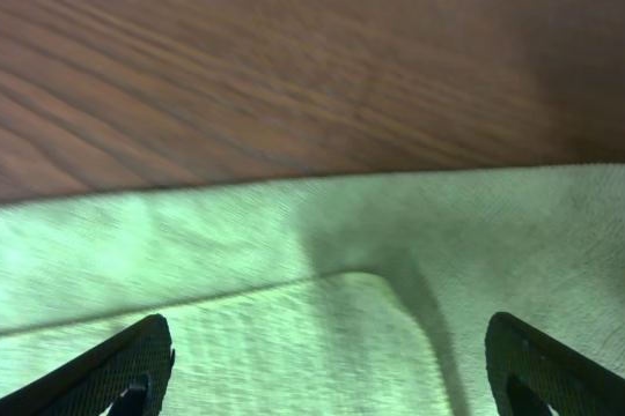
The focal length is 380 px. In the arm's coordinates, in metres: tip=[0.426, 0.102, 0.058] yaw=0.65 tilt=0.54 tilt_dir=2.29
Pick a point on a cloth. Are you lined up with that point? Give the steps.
Cloth: pixel (330, 282)
Where the gripper would land: (329, 303)
Gap right in the picture ≈ 0.000 m
Gap up in the picture ≈ 0.009 m
Picture right, in the arm's axes = (cos(yaw), sin(yaw)) = (cos(0.65), sin(0.65)) = (0.796, 0.605)
Picture up, in the arm's axes = (-sin(yaw), cos(yaw)) = (-0.605, 0.796)
Move = gap right × picture right + gap up × picture up = 0.000 × (0.796, 0.605) + 0.009 × (-0.605, 0.796) = (-0.005, 0.007) m
New position = tip + move = (0.426, 0.102) + (-0.005, 0.007) = (0.421, 0.109) m
Length of the move = √((-0.005)² + 0.007²) = 0.009 m
Lined up (within 0.02 m)? 0.009 < 0.02, so yes
